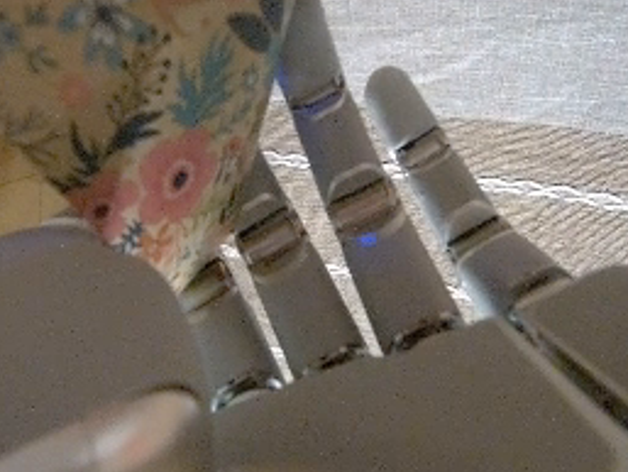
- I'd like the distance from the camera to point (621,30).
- Somewhere near 43.9 centimetres.
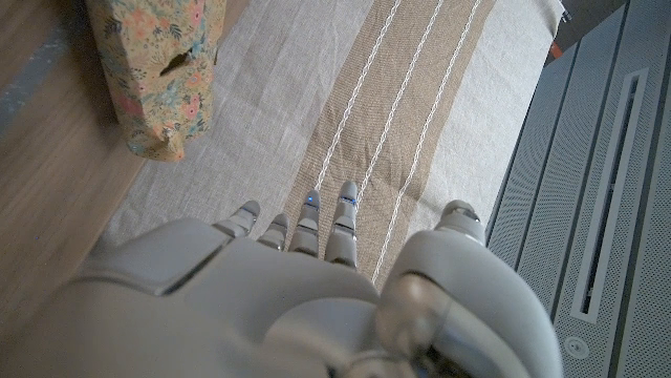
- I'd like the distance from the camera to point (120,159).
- Somewhere near 34.4 centimetres.
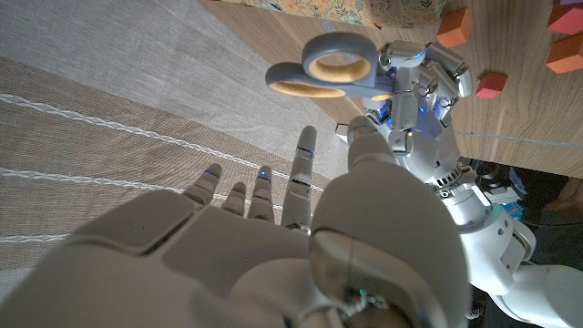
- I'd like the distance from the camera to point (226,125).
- Somewhere near 55.7 centimetres.
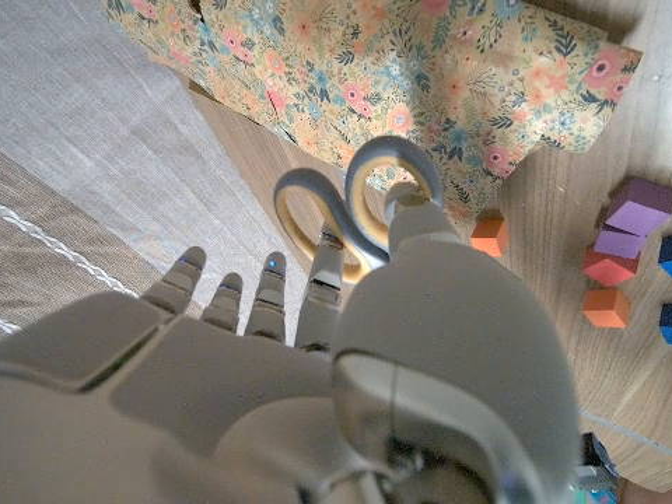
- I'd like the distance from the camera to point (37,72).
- Somewhere near 36.5 centimetres.
